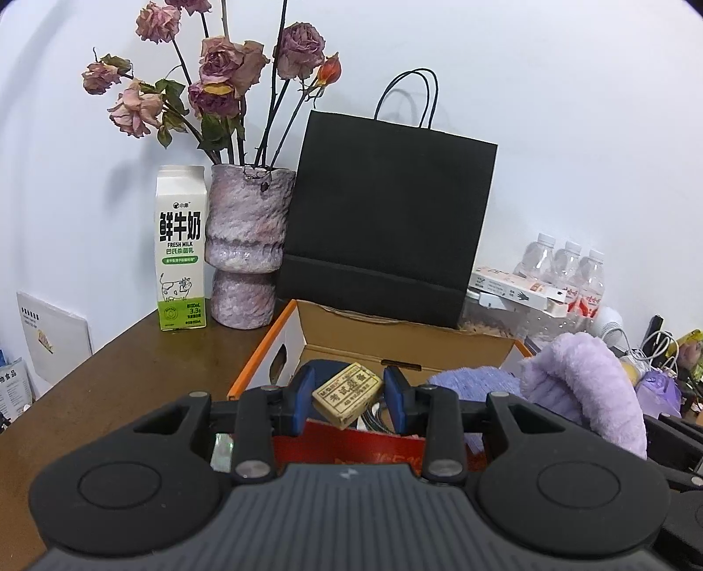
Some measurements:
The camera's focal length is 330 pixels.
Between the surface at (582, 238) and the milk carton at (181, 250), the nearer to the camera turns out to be the milk carton at (181, 250).
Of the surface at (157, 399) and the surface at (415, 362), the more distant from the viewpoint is the surface at (415, 362).
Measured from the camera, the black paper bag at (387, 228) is 413 mm away.
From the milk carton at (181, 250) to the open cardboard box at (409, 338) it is 333 mm.
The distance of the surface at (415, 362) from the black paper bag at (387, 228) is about 189 mm.
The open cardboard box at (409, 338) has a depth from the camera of 439 mm.
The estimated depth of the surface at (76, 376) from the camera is 278 mm.
